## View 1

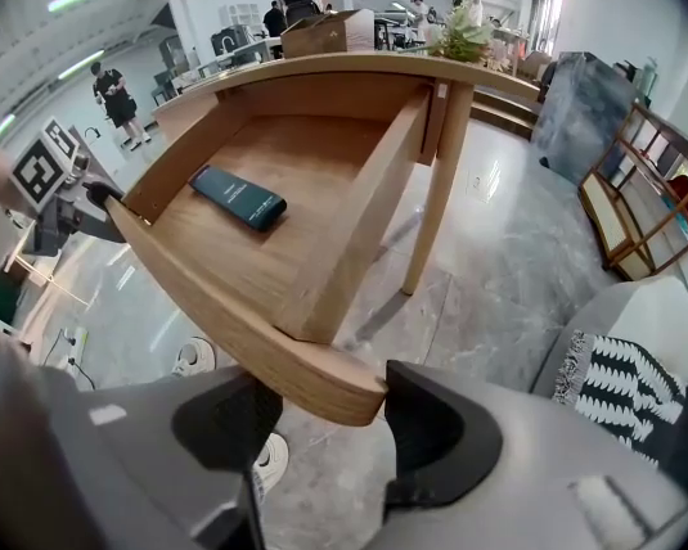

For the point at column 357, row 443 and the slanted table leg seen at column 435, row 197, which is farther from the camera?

The point at column 357, row 443

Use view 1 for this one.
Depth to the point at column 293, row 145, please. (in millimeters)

182 mm

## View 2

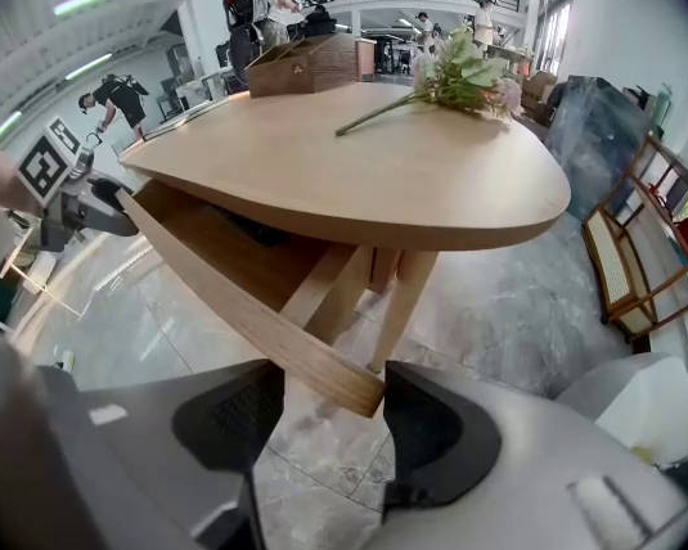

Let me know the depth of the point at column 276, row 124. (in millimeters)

149 mm

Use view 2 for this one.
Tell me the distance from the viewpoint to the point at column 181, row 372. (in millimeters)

414 mm

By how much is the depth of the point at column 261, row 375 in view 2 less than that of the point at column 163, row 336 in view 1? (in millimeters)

366 mm

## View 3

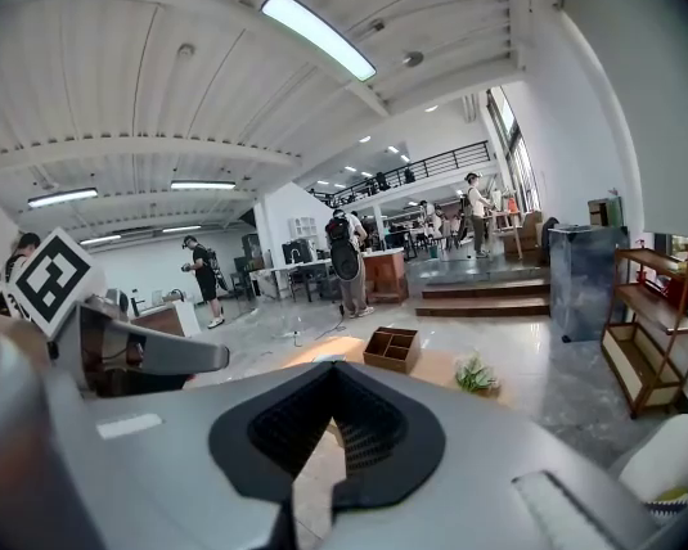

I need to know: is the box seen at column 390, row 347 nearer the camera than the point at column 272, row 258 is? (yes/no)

Yes

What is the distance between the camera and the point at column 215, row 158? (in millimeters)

2461 mm

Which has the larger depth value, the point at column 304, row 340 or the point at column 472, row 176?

The point at column 472, row 176

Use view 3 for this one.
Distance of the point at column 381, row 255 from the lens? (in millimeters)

2599 mm

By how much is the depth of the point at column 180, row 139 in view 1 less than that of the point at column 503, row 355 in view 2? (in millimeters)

224 mm

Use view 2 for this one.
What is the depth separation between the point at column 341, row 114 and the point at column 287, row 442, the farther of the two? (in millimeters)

192 mm

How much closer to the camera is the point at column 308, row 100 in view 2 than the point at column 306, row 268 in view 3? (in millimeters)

3516 mm

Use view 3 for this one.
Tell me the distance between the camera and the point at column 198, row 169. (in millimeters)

2540 mm

